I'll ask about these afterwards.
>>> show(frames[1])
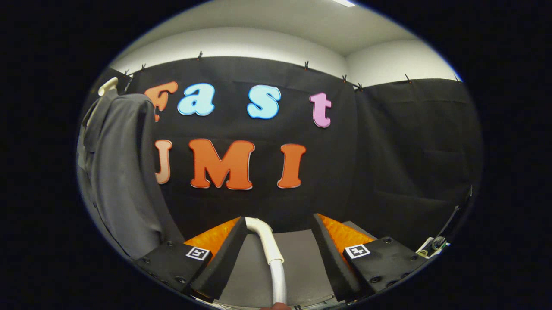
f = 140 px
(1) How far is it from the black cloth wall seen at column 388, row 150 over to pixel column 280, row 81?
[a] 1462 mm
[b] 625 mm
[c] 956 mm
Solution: c
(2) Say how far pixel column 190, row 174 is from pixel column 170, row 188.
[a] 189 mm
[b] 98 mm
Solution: a
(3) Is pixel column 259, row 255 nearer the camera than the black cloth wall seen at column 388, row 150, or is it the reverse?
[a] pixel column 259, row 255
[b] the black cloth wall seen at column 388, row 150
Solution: a
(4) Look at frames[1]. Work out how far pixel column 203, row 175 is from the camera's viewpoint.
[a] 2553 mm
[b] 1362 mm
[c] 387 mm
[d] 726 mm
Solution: d
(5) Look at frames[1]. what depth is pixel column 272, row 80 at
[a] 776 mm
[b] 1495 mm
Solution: a
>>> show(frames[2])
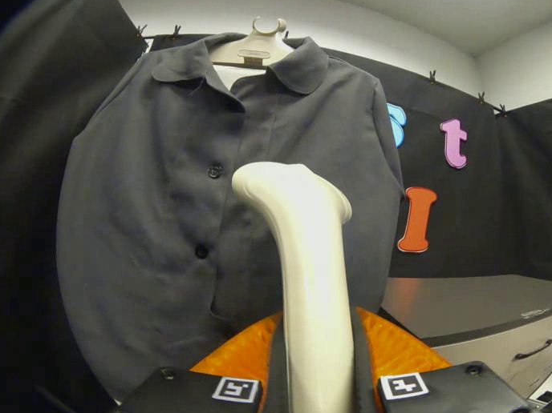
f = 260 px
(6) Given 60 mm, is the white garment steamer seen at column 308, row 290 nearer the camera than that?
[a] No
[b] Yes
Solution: a
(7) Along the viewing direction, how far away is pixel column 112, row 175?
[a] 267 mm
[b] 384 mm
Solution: a
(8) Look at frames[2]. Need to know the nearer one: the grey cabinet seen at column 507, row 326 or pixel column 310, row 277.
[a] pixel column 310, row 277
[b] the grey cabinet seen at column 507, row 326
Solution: a
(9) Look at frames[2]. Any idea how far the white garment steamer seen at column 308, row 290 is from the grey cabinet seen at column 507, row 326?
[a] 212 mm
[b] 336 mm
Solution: b
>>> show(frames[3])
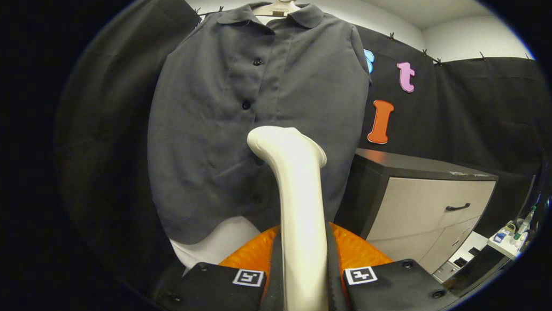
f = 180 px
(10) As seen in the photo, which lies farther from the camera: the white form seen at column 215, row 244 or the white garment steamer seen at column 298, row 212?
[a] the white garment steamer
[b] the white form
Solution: b
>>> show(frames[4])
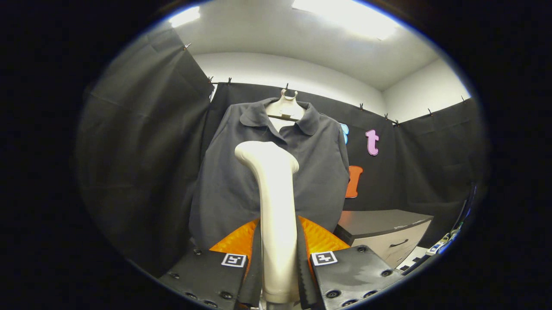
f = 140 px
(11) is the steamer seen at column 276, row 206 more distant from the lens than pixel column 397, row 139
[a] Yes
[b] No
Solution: b
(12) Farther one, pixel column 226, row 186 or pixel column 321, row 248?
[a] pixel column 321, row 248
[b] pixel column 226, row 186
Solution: b
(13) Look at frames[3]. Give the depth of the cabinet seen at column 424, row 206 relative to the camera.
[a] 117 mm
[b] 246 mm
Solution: b
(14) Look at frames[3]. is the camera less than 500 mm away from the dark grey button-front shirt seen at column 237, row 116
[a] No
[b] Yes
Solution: b
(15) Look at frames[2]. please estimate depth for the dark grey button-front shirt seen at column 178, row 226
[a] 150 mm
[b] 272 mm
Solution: b
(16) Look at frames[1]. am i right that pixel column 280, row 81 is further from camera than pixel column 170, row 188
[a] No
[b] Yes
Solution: b
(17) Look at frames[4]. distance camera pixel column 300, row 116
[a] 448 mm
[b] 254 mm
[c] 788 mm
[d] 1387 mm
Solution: a
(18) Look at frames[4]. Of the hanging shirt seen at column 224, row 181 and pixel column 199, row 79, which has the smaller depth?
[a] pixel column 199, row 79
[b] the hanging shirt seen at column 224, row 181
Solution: b
